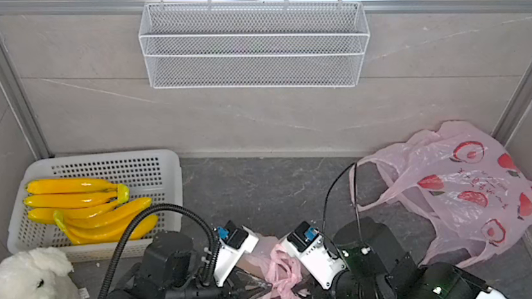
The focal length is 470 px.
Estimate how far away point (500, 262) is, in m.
1.031
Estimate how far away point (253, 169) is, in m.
1.207
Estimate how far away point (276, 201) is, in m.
1.145
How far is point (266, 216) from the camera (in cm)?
111.3
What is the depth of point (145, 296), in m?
0.639
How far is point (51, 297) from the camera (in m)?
0.796
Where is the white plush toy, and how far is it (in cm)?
(29, 296), 77.7 cm
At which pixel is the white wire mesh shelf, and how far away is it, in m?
(194, 55), 1.012 m
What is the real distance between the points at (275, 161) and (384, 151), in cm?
27.6
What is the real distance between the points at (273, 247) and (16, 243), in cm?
57.5
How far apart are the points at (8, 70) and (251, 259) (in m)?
0.710
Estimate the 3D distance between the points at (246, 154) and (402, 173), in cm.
40.3
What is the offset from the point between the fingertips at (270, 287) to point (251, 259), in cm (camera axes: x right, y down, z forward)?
-3.1, -3.9, 4.1
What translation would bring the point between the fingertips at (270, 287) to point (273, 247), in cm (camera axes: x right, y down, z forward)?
0.0, -7.2, -7.5
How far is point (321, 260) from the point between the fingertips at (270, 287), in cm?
14.2
